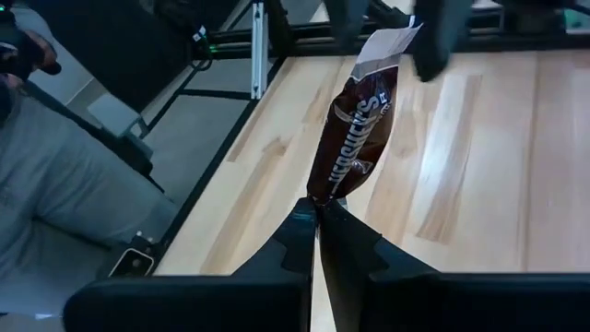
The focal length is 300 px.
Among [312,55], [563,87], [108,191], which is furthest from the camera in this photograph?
[108,191]

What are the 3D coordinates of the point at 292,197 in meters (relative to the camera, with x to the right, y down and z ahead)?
(-0.002, 0.042, 0.371)

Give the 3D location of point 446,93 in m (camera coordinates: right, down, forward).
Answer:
(0.197, -0.090, 0.384)

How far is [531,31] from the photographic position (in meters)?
0.368

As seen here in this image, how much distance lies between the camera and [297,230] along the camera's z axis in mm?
79

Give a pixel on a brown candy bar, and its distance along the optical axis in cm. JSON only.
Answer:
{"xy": [355, 138], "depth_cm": 8.8}

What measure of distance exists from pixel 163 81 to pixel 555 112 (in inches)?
96.04

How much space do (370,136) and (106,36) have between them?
2336mm

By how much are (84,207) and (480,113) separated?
799 mm

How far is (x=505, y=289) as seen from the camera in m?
0.035

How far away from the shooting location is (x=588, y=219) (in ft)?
0.829

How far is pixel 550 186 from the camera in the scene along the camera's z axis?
278mm

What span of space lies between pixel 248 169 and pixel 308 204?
33.3 centimetres

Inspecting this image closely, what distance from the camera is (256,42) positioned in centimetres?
50.5

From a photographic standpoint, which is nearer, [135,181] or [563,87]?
[563,87]

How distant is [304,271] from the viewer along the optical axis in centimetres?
5.9

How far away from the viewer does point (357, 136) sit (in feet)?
0.287

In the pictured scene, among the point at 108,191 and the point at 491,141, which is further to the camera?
the point at 108,191
